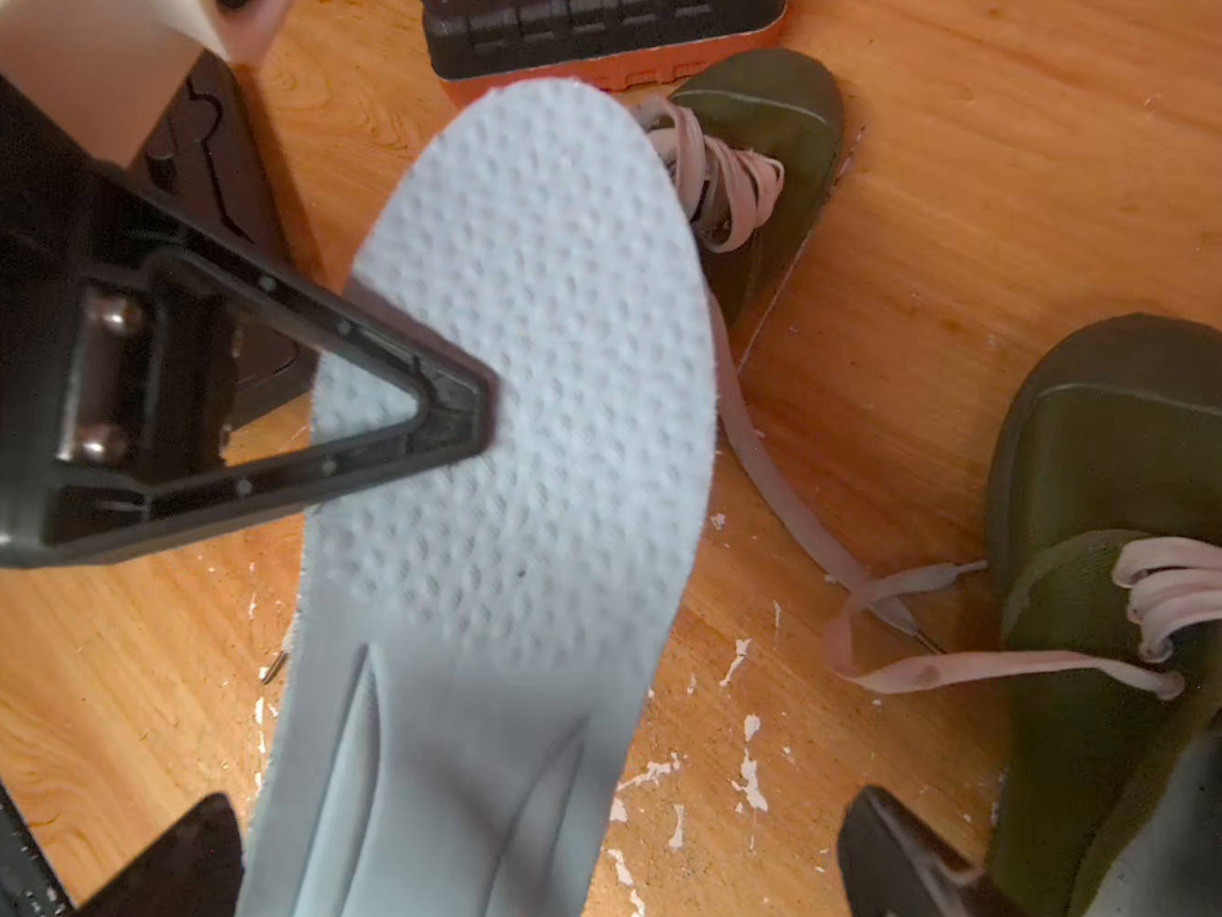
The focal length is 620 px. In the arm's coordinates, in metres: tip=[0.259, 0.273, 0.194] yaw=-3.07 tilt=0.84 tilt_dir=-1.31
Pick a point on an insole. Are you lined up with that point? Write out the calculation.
Insole: pixel (521, 430)
Going straight down, the gripper lands at: (581, 802)
Gap right in the picture ≈ -0.009 m
Gap up in the picture ≈ 0.068 m
Picture right, in the arm's axes = (cos(yaw), sin(yaw)) = (cos(-3.07), sin(-3.07)) = (-0.997, -0.072)
Picture up, in the arm's axes = (-sin(yaw), cos(yaw)) = (0.072, -0.997)
Move = gap right × picture right + gap up × picture up = -0.009 × (-0.997, -0.072) + 0.068 × (0.072, -0.997) = (0.014, -0.067) m
Target = tip + move = (0.259, 0.273) + (0.014, -0.067) = (0.273, 0.206) m
Length of the move = √(0.014² + (-0.067)²) = 0.068 m
Lined up (within 0.02 m)? 0.068 ≥ 0.02, so no
